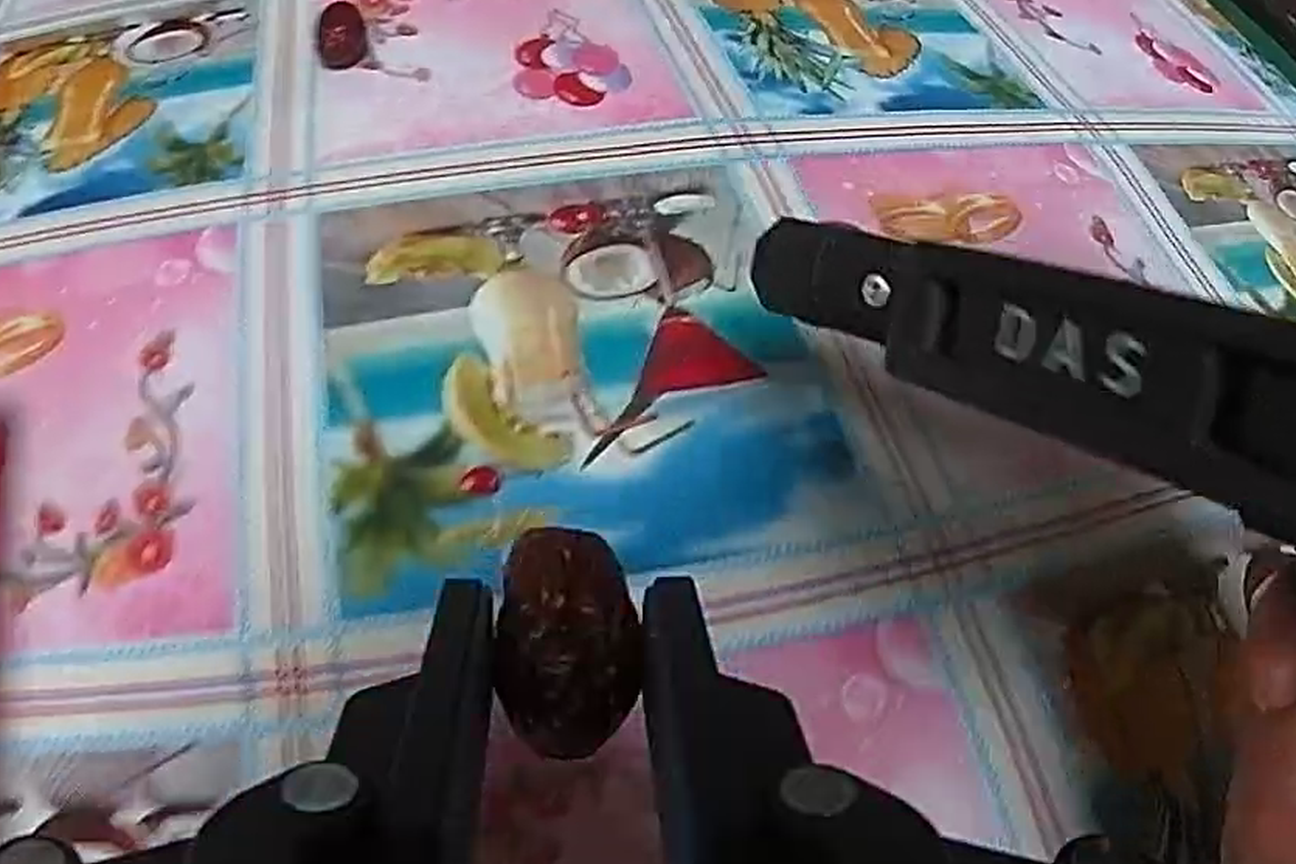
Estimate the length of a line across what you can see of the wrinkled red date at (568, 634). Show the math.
True size ≈ 3.0 cm
Edge pixels: (568, 528), (568, 759)
Apparent size = 759 - 528 = 231 px
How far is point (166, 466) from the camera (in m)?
0.214
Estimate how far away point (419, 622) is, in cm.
19.1
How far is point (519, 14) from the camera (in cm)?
34.1
